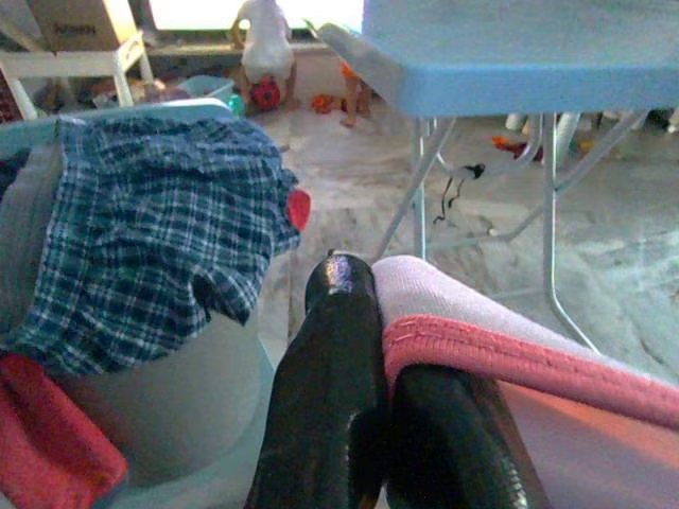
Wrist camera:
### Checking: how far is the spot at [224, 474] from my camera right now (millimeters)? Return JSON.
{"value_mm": 560}

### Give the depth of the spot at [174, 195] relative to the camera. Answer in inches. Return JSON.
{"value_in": 13.4}

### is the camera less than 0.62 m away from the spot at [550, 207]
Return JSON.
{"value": false}

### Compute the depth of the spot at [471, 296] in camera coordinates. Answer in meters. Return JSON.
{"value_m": 0.076}

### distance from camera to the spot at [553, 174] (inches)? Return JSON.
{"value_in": 37.4}

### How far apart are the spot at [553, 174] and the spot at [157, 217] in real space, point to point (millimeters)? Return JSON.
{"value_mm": 887}

